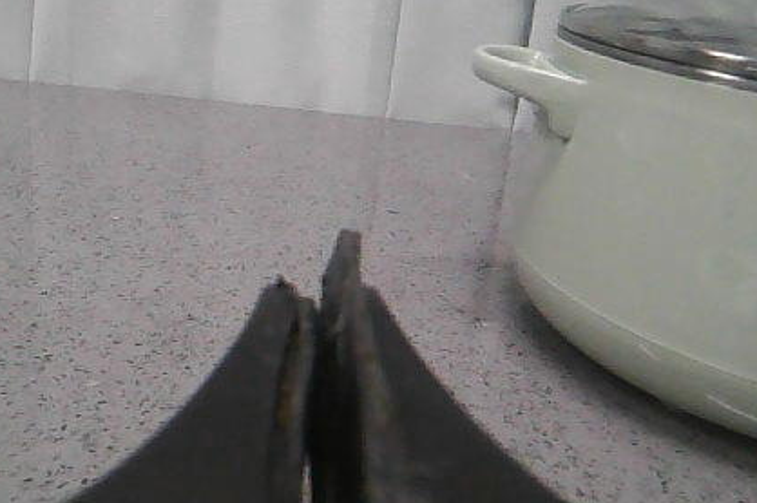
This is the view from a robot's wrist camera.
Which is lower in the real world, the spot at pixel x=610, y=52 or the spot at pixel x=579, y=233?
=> The spot at pixel x=579, y=233.
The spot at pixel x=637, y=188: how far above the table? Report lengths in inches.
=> 3.4 inches.
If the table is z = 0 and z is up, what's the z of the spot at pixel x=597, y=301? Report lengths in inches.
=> 1.5 inches.
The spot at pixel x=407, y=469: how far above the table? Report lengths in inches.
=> 5.1 inches.
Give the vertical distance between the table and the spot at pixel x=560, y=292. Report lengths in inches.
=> 1.4 inches.
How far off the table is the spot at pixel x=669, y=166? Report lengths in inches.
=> 3.8 inches.
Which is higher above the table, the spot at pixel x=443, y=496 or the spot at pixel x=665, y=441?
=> The spot at pixel x=443, y=496.
